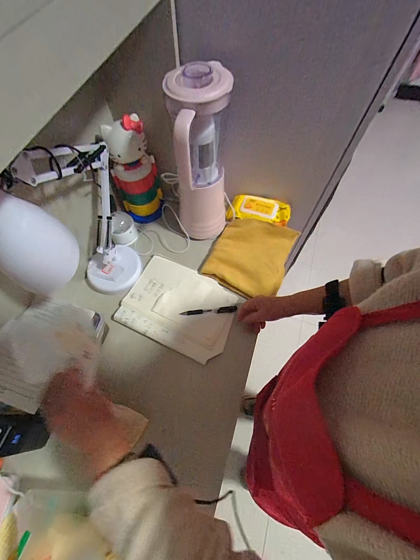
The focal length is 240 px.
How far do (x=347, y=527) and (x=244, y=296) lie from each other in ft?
1.552

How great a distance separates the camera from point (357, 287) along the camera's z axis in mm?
426

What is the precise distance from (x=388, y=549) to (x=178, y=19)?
708mm

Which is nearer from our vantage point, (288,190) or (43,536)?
(43,536)

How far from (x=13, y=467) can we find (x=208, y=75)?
81.8 cm

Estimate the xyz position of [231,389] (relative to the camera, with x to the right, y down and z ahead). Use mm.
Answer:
(48, 263, 548)

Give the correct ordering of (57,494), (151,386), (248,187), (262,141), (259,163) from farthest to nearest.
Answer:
(248,187)
(259,163)
(262,141)
(151,386)
(57,494)

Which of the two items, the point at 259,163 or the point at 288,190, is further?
the point at 288,190

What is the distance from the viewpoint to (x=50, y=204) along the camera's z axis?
0.499m

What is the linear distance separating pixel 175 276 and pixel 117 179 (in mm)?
295

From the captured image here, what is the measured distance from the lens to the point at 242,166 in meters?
0.643

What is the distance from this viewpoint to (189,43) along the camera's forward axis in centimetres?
46.4

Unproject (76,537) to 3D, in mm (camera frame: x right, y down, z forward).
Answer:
(-204, 392, 315)

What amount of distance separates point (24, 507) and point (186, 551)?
1.015ft

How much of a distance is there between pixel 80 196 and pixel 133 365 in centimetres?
42.3

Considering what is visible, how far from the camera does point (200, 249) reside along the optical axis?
693mm

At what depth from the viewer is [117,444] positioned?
0.439 meters

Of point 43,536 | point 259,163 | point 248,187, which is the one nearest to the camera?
point 43,536

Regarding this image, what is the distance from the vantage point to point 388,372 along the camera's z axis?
20.2cm

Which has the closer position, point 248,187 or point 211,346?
point 211,346

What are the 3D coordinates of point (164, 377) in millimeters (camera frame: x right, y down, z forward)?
(-110, 230, 535)

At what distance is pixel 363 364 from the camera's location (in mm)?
223

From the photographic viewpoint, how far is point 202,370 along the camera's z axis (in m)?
0.558
